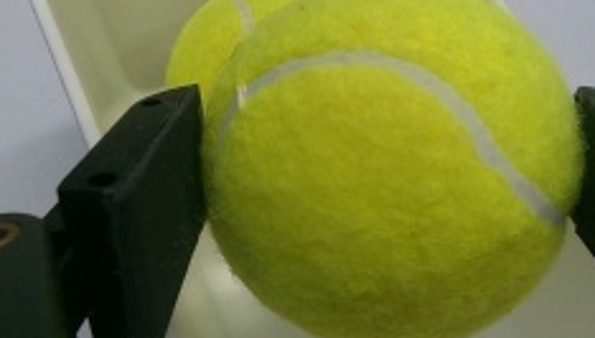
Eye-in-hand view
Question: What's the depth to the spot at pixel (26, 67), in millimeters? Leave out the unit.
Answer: 237

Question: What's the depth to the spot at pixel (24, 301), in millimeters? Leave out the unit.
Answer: 65

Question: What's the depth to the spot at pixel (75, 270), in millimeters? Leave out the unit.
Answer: 78

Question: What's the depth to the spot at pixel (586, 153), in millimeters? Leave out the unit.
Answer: 96

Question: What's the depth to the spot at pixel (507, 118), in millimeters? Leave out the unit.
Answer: 85

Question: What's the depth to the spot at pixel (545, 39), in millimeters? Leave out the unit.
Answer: 234

